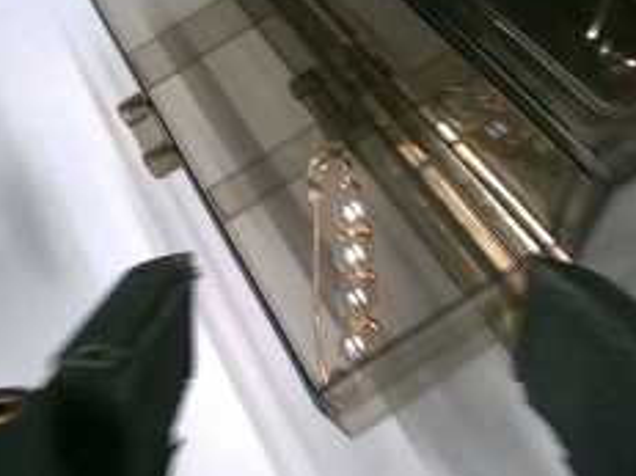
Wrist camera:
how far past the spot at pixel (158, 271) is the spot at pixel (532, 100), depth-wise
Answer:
2.1cm.
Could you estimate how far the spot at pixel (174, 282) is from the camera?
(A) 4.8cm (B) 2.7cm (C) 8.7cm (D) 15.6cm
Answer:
(C) 8.7cm
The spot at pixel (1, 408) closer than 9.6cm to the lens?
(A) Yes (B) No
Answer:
(A) Yes
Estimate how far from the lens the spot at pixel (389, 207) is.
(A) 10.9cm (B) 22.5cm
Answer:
(B) 22.5cm
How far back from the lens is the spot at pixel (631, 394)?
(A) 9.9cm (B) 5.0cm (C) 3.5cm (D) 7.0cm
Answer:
(D) 7.0cm
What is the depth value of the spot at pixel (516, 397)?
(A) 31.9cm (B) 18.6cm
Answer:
(B) 18.6cm
